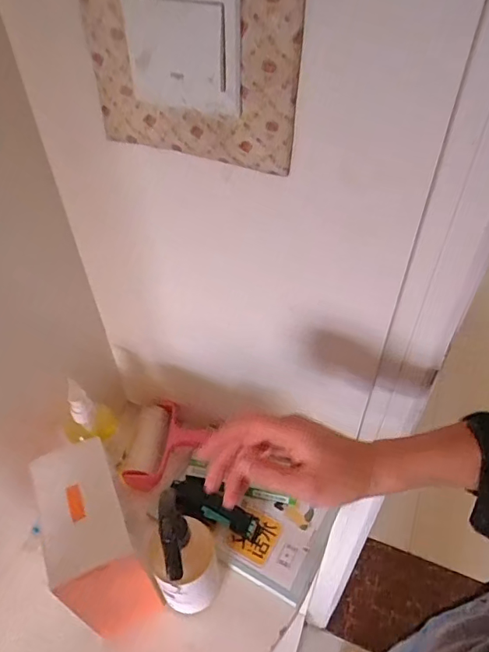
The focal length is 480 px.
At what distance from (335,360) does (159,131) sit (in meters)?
0.273

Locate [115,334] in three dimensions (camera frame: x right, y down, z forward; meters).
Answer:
(-0.166, 0.011, 0.613)

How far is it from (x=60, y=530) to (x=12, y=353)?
0.285 meters

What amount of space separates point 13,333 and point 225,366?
0.907 feet

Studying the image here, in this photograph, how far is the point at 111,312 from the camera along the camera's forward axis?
1.914 ft

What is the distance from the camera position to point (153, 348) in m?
0.603

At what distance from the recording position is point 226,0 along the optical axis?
29.6 centimetres

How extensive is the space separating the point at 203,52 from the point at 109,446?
48.1 centimetres

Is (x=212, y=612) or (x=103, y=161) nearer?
(x=103, y=161)

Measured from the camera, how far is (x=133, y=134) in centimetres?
38.9

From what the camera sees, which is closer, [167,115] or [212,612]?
[167,115]

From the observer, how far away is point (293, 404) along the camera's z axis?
0.568 metres

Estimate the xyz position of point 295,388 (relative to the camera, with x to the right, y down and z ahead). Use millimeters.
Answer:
(59, 73, 549)

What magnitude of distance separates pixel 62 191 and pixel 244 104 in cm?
22.3

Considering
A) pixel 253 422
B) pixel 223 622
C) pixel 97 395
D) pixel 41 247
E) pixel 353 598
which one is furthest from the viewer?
pixel 353 598

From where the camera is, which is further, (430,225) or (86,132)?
(86,132)

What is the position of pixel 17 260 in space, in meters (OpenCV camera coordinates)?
(-0.276, -0.079, 0.579)

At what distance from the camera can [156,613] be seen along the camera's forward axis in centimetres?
50.5

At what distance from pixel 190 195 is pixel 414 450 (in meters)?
0.285

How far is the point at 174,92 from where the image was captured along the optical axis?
1.146 ft

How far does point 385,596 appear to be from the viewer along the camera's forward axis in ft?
4.063

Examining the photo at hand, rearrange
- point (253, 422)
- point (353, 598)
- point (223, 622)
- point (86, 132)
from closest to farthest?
point (253, 422)
point (86, 132)
point (223, 622)
point (353, 598)

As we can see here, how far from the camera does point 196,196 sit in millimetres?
426
